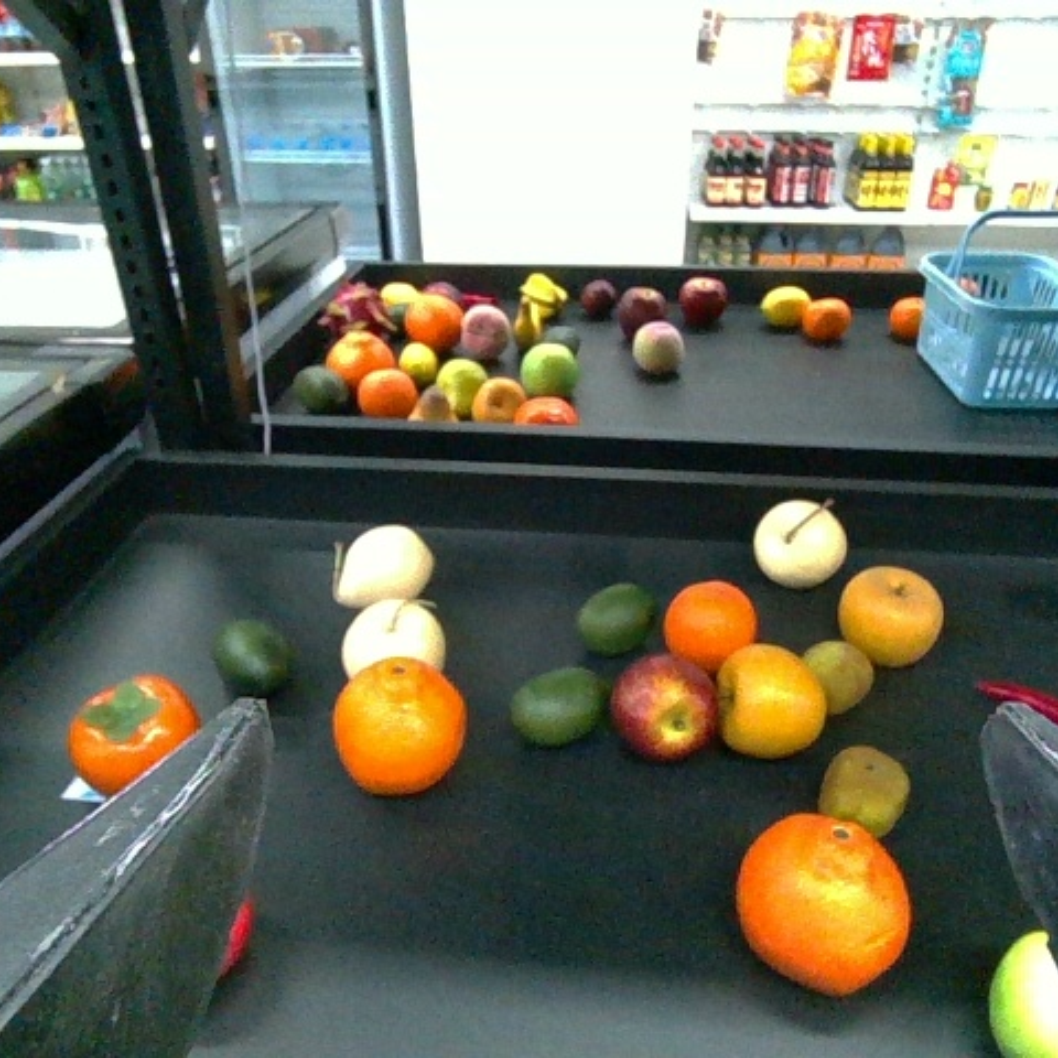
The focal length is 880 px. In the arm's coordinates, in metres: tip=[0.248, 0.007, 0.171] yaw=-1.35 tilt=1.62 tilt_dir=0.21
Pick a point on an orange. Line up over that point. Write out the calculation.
Orange: pixel (825, 900)
Where the gripper would land: below the picture
Error right in the picture: about 0.132 m
Error up in the picture: about 0.250 m
Picture right, in the arm's axes = (cos(yaw), sin(yaw)) = (cos(-1.35), sin(-1.35)) = (0.219, -0.976)
Picture up, in the arm's axes = (-sin(yaw), cos(yaw)) = (0.976, 0.219)
Move = error right * picture right + error up * picture up = 0.132 * (0.219, -0.976) + 0.250 * (0.976, 0.219) = (0.273, -0.074) m
New position = tip + move = (0.248, 0.007) + (0.273, -0.074) = (0.521, -0.067) m
Length of the move = sqrt(0.273^2 + (-0.074)^2) = 0.283 m
Already lined up (within 0.02 m)? 0.283 >= 0.02, so no
